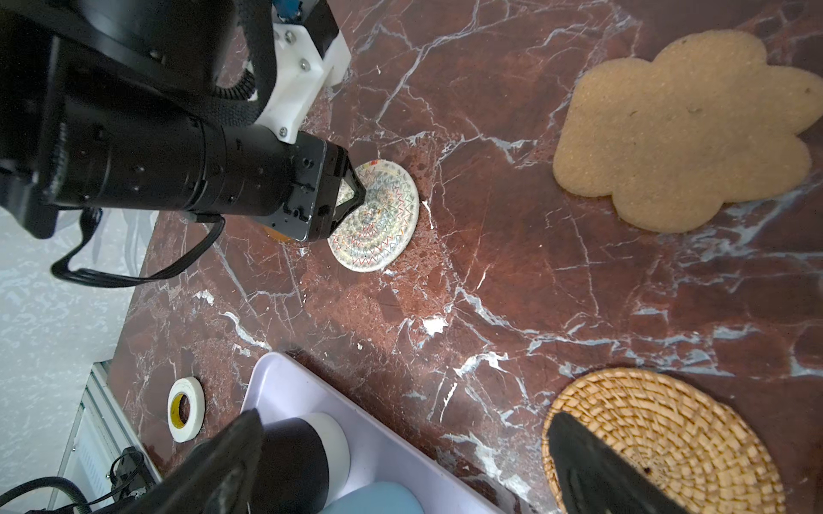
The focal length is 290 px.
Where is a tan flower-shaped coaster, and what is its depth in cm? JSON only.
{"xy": [678, 138], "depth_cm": 17.9}
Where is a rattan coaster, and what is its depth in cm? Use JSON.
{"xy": [681, 436], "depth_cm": 16.0}
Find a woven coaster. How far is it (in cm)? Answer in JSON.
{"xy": [373, 234], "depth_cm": 27.7}
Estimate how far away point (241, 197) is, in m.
0.172
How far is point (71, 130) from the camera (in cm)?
10.5
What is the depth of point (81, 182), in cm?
11.2
